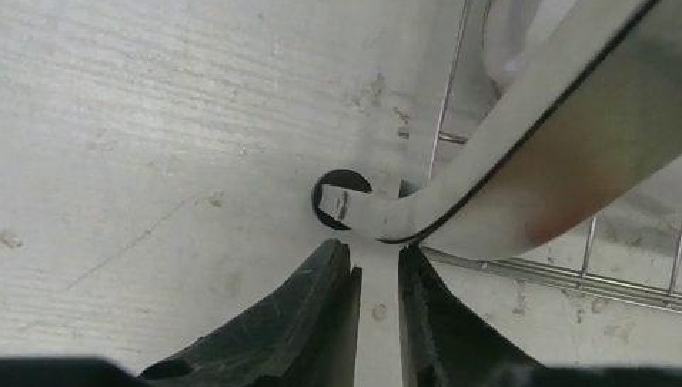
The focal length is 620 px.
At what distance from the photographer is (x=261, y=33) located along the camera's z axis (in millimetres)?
234

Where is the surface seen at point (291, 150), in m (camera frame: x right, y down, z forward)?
(-0.018, -0.016, 0.239)

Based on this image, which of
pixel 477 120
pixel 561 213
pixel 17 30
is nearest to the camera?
pixel 561 213

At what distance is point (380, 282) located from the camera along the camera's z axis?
24.7 cm

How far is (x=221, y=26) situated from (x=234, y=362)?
0.18m

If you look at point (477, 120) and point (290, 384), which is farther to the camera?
point (477, 120)

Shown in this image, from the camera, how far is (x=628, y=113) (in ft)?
0.32

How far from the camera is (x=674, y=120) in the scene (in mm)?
98

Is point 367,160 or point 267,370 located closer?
point 267,370

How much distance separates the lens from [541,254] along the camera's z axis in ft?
0.84

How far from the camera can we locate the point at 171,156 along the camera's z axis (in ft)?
0.76

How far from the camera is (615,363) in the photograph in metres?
0.27

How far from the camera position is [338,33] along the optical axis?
239mm

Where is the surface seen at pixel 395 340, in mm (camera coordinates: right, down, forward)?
(23, 59, 249)

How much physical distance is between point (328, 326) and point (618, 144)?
5.9 cm

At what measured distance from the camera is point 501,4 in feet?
0.68

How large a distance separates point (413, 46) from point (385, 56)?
0.01m

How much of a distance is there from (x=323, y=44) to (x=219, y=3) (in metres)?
0.04

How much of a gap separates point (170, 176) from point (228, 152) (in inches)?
0.89

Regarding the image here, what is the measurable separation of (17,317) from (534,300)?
198 millimetres

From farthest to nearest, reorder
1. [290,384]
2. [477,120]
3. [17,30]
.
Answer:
[477,120]
[17,30]
[290,384]

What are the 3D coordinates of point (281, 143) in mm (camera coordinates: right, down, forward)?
(-22, -19, 238)

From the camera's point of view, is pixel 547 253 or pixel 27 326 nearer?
pixel 27 326
